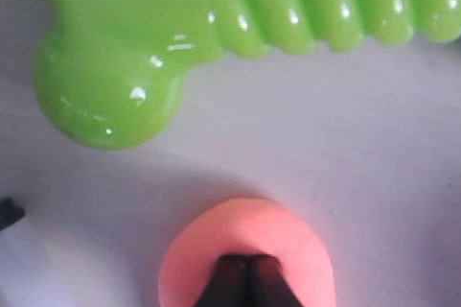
please estimate depth for the green ribbed toy
Give it in inches. Digits only. 3.5
What vertical offset, in the gripper frame, lies between the green ribbed toy and the gripper's approach axis, in inches? Digits only. Use signs: + is down. -2.7
Q: lateral offset of the green ribbed toy from the end effector's fingertips. Give it in inches. Digits only. Positive means left. 0.8
